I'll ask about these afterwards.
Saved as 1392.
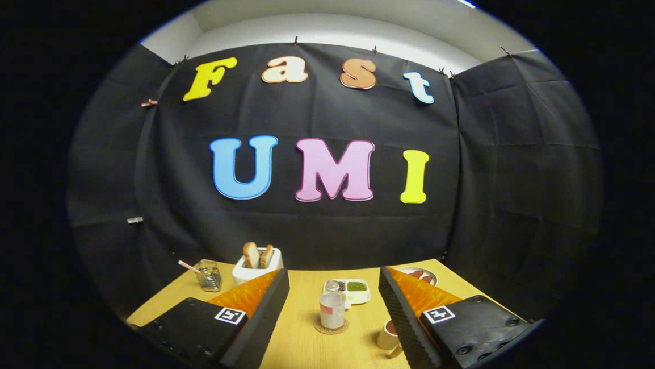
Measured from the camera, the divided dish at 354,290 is 0.527 metres away.
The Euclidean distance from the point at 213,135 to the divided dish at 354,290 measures 0.945 metres.
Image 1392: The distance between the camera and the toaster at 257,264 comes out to 0.481 metres.
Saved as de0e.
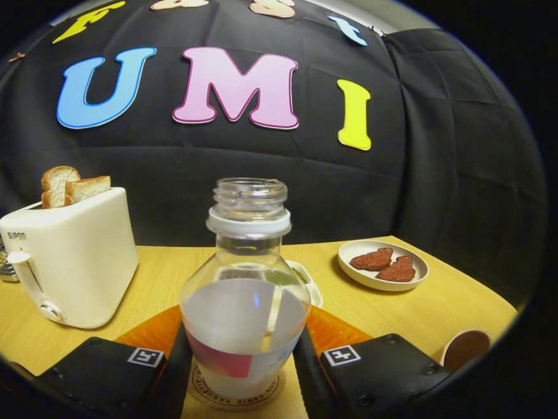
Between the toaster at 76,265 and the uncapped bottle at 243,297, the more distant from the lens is the toaster.
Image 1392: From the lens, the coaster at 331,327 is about 0.329 metres away.
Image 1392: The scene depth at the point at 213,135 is 0.732 metres.
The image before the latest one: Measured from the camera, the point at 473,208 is 0.837 metres away.
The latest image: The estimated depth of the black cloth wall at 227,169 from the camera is 0.519 metres.
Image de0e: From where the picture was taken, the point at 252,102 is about 0.508 metres away.
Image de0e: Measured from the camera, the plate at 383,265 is 0.369 metres away.
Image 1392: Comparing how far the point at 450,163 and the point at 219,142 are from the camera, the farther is the point at 450,163.
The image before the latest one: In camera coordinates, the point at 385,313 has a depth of 0.397 metres.
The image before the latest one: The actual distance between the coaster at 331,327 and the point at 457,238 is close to 0.974 metres.
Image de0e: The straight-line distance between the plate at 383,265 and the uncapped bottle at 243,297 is 0.377 metres.
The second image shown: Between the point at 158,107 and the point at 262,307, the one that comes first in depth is the point at 262,307.
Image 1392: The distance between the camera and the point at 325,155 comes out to 0.813 metres.
